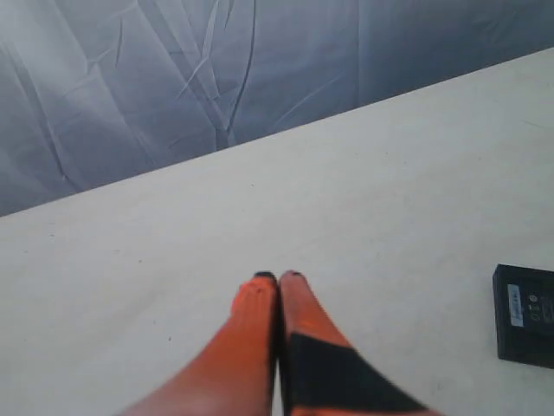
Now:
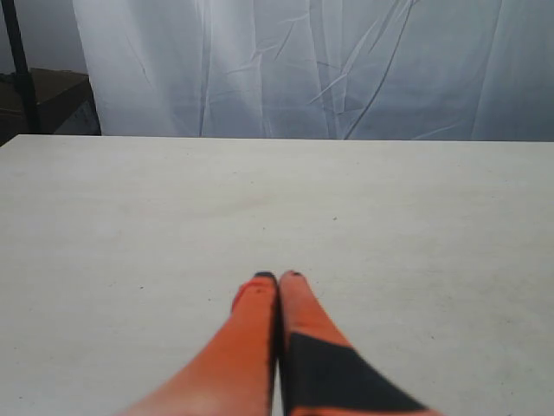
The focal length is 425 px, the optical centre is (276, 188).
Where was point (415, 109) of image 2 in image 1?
[295, 71]
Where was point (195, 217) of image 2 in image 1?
[81, 349]
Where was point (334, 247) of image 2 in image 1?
hidden
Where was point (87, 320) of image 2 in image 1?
out of view
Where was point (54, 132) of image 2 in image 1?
out of view
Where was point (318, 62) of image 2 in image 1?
[171, 53]
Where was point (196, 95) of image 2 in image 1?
[36, 131]
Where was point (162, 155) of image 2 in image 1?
[19, 248]
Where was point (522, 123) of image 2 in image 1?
[405, 53]
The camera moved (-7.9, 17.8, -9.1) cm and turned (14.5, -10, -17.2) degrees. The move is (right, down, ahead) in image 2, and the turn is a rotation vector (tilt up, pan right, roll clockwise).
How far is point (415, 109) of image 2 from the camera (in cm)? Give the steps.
In image 1: (295, 71)
Lens distortion: small
With the camera's turn undone = (295, 71) rotated by (-14.5, 10, 17.2) degrees = (386, 200)
Disparity in y = 200 - 109 = 91 px
Pixels from centre = 200 - 188 = 12 px
Depth = (focal length * move down - pixels from centre * move ahead) / disparity = (425 * 17.8 - 12 * (-9.1)) / 91 = (7565 - (-109.2)) / 91 = 7674.2 / 91 = 84.3 cm
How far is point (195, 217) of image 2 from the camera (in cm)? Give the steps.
In image 1: (81, 349)
Lens distortion: small
With the camera's turn undone = (81, 349) rotated by (-14.5, 10, 17.2) degrees = (92, 407)
Disparity in y = 407 - 217 = 190 px
Pixels from centre = 407 - 188 = 219 px
Depth = (focal length * move down - pixels from centre * move ahead) / disparity = (425 * 17.8 - 219 * (-9.1)) / 190 = (7565 - (-1992.9)) / 190 = 9557.9 / 190 = 50.3 cm
